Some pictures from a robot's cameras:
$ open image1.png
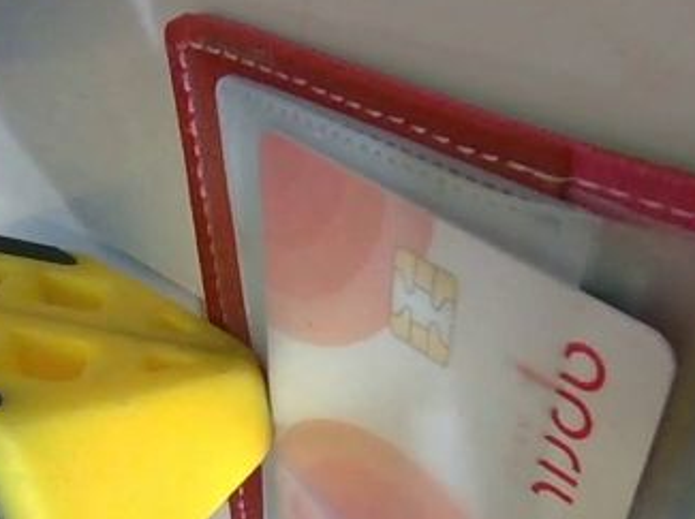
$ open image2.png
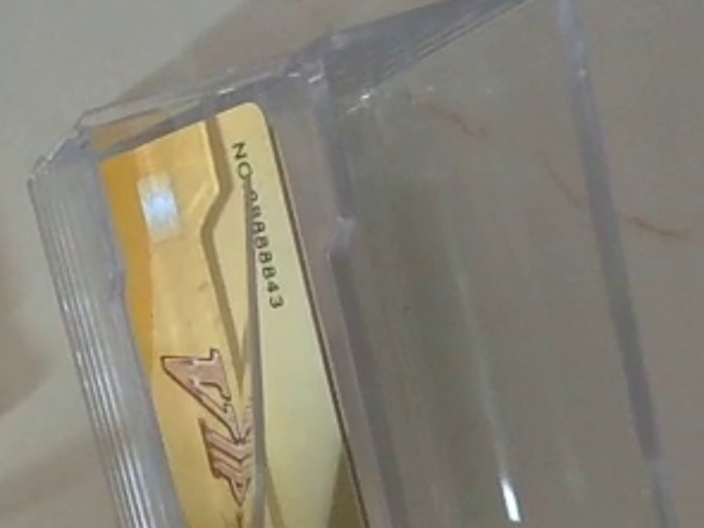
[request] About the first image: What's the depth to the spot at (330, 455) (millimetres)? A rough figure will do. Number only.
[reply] 112
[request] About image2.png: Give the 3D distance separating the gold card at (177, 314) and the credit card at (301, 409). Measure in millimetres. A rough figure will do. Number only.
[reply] 26
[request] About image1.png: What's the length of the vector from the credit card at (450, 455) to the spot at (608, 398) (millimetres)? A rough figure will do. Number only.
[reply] 24
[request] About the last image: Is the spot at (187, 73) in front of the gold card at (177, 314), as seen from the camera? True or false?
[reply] False
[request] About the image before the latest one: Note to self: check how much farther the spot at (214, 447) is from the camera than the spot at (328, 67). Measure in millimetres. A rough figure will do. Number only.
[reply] 21
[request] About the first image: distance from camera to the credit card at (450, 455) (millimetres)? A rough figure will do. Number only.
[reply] 93
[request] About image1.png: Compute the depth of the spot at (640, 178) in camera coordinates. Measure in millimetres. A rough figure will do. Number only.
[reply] 68
